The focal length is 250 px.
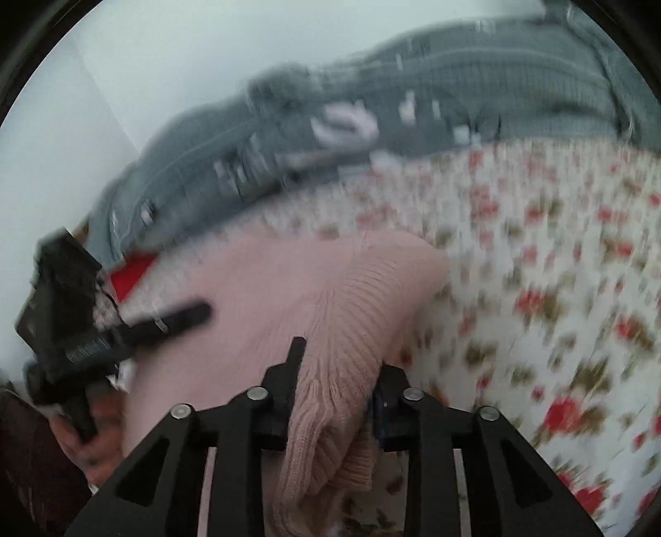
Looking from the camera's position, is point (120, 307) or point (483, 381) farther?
point (120, 307)

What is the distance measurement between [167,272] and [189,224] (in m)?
0.130

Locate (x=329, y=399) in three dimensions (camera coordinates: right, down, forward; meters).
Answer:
(-0.002, 0.039, 0.079)

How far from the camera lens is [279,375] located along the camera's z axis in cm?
9.1

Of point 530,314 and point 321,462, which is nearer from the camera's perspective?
point 321,462

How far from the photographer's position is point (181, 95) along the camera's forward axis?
1.933ft

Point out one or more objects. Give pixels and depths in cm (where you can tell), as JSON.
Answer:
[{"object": "floral bedsheet", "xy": [558, 269]}, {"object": "grey quilt", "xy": [372, 124], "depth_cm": 29.9}]

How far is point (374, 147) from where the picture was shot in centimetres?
32.3

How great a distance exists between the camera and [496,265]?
15.4 centimetres

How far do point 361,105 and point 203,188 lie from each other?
345 millimetres

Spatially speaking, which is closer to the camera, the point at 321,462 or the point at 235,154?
the point at 321,462

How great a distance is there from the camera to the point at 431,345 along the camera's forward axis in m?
0.141

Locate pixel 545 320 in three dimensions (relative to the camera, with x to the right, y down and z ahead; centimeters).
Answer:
(12.0, 2.2, 10.9)

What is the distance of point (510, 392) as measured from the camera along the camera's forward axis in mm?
95

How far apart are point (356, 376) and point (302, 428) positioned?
0.090ft

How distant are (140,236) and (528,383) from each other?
0.814m

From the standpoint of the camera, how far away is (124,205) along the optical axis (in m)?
0.511

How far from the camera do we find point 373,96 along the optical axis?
0.286 m
